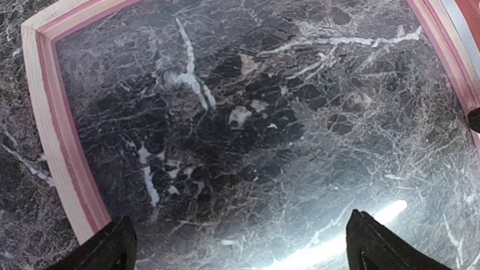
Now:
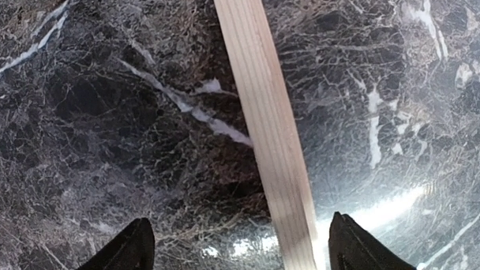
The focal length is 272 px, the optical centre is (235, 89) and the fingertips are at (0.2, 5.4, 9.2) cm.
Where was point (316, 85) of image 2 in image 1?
[100, 149]
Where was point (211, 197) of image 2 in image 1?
[55, 229]
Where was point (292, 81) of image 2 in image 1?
[85, 149]
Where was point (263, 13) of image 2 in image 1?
[65, 105]
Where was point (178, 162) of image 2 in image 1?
[35, 206]
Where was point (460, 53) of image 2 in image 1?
[232, 98]
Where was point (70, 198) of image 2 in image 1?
out of view
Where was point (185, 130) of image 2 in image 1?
[35, 185]
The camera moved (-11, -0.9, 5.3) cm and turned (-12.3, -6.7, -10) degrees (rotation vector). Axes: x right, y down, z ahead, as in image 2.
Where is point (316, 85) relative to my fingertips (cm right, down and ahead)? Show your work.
In image 1: (100, 149)
Lens distortion: too large to triangulate
Estimated depth: about 12.2 cm
Right of the camera = (x - centre x) * depth / focal length = (316 - 235) * 12.2 / 272 = 3.6 cm
Down from the camera = (y - centre y) * depth / focal length = (85 - 89) * 12.2 / 272 = -0.2 cm
Offset = (right, down, depth) - fingertips = (3.6, -0.2, 12.2) - (0.2, 5.4, 9.2) = (3.4, -5.6, 3.0) cm
Would closing now pinch that exact spot? no
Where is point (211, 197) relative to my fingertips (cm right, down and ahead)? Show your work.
In image 1: (55, 229)
Lens distortion: too large to triangulate
Estimated depth: about 12.3 cm
Right of the camera: about -1.1 cm
Down from the camera: about 5.2 cm
Offset = (right, down, depth) - fingertips = (-1.1, 5.2, 12.3) - (0.2, 5.4, 9.2) = (-1.3, -0.2, 3.1) cm
Would closing now pinch that exact spot? no
